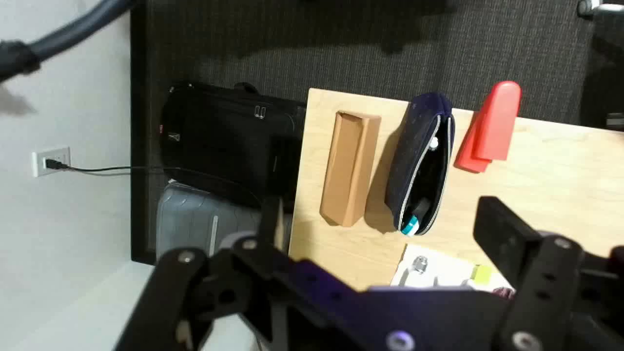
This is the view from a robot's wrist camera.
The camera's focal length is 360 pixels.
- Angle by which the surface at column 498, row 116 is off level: 1 degree
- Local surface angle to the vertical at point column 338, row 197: 51 degrees
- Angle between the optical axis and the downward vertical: 17 degrees
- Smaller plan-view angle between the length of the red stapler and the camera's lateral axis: 75 degrees
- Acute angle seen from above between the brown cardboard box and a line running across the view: 82 degrees
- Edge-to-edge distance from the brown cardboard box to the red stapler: 120 mm
